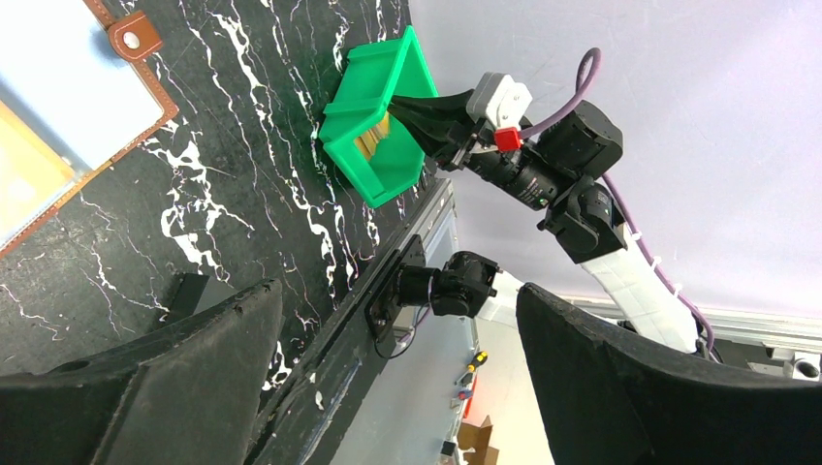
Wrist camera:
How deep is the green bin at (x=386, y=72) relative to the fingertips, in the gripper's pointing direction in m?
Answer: about 0.360 m
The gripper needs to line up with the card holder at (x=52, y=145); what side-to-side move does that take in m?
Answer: left by 0.191 m
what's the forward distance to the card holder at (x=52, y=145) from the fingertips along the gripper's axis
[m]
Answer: about 0.102 m
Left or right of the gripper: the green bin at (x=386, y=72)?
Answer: left
